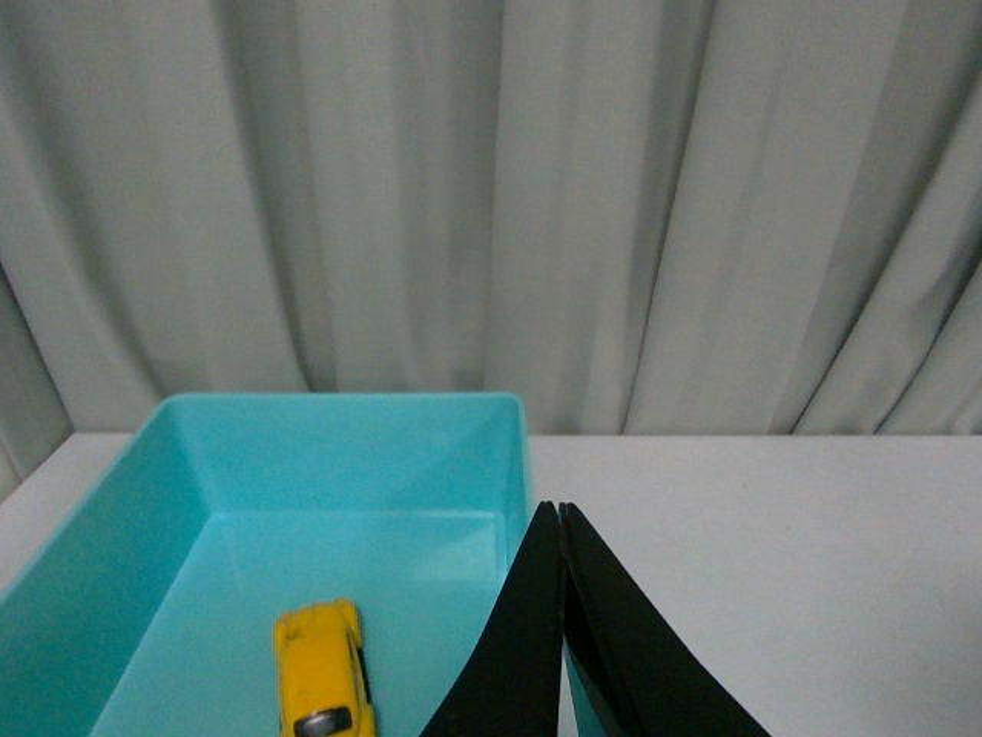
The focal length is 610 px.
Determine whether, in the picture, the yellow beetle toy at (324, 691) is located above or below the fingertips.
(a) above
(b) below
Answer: (b) below
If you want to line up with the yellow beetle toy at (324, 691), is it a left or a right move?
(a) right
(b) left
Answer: (b) left
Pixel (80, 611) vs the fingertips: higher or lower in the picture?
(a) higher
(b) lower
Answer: (b) lower
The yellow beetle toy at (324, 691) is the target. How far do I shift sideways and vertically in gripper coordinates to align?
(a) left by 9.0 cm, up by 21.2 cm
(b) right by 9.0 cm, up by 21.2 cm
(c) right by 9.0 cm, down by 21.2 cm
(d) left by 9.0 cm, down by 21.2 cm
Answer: (d) left by 9.0 cm, down by 21.2 cm
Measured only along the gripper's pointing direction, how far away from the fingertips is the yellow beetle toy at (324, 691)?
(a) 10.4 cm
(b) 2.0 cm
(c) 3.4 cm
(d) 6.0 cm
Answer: (a) 10.4 cm
